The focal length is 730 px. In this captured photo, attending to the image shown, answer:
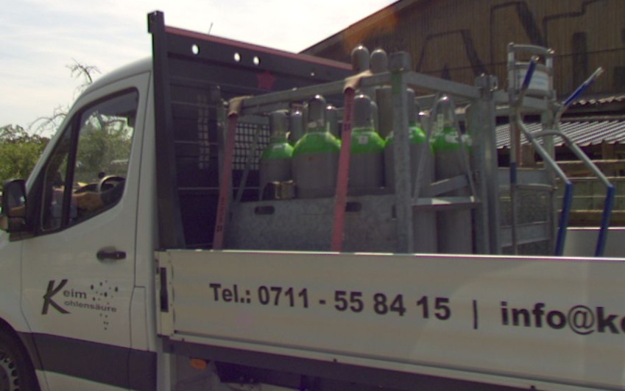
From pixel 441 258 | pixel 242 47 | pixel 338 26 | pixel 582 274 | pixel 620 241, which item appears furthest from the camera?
pixel 242 47

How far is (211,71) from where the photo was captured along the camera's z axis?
3.42 metres

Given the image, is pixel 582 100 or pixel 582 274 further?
pixel 582 100

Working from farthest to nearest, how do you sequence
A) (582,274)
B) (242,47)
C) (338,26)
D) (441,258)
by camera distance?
(242,47)
(338,26)
(441,258)
(582,274)

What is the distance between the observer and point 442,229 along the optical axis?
113 inches

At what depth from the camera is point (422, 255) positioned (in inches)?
114

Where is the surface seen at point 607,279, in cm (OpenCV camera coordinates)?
(86, 24, 225)

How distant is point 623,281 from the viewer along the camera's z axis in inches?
87.8

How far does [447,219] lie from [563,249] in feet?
1.42

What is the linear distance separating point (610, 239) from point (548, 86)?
2.68ft

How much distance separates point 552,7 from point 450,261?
1125mm

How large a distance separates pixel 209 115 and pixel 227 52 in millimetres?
297

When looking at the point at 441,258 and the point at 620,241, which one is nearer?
the point at 620,241

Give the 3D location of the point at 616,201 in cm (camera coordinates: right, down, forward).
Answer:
(100, 2, 254)

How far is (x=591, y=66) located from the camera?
8.71ft

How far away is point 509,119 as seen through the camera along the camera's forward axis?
127 inches

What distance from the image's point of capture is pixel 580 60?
2604mm

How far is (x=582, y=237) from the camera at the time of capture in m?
2.58

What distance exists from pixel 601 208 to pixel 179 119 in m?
1.93

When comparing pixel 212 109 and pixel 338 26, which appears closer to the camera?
pixel 338 26

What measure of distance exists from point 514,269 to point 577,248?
0.77ft

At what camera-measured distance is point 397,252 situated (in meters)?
2.87

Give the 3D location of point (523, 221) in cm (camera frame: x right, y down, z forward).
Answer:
(75, 9, 272)
